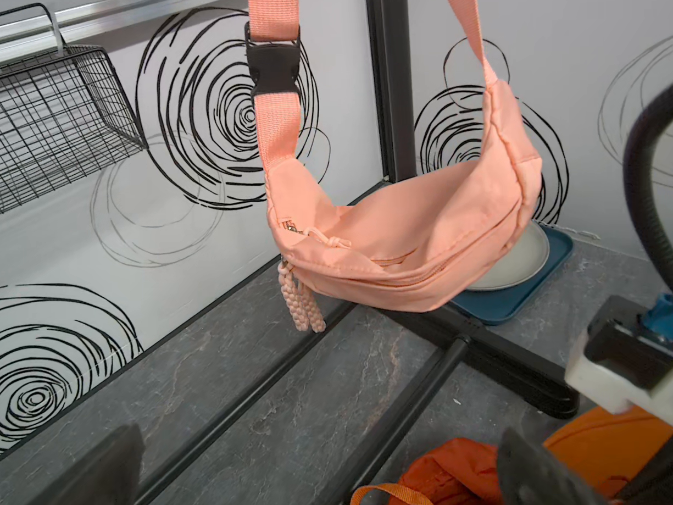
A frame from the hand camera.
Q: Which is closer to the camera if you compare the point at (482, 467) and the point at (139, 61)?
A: point at (482, 467)
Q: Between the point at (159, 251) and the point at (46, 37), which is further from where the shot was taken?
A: point at (159, 251)
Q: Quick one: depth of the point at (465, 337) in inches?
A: 17.7
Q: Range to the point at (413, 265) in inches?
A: 10.7
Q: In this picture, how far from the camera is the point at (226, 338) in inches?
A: 22.1
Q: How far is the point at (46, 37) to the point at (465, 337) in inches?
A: 22.1
